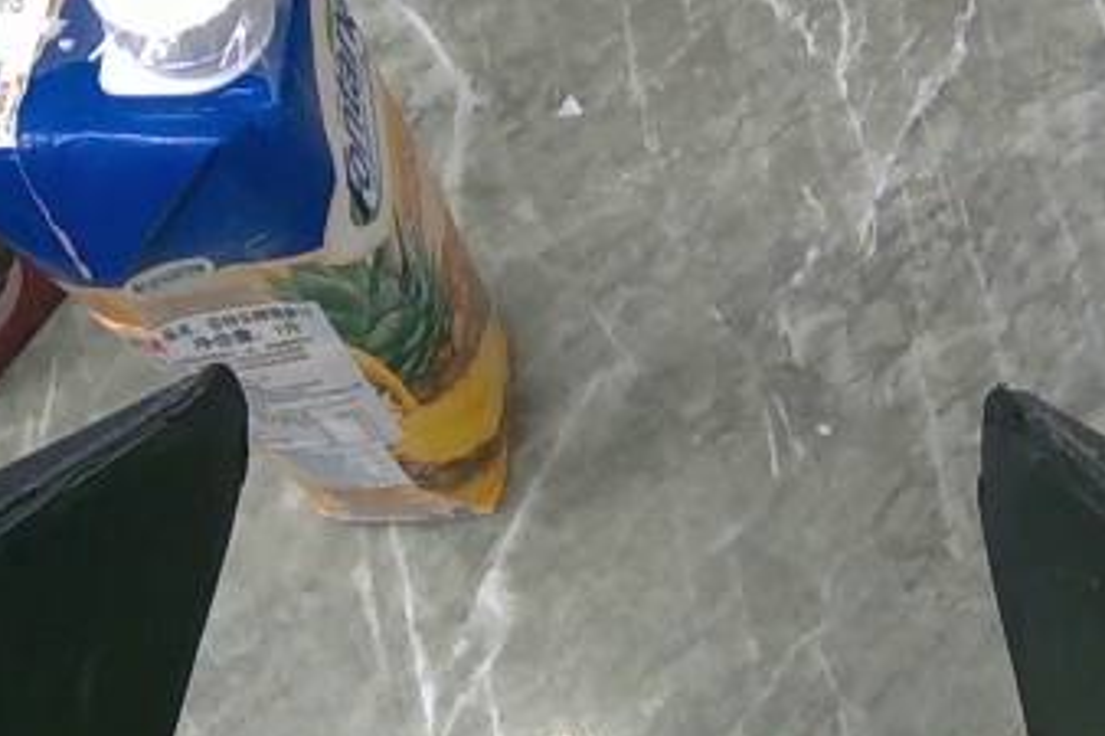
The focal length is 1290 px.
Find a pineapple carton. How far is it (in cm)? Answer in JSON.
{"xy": [165, 119], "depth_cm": 22.7}
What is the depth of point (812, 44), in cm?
50.1
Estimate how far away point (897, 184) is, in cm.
47.0
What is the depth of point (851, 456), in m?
0.42
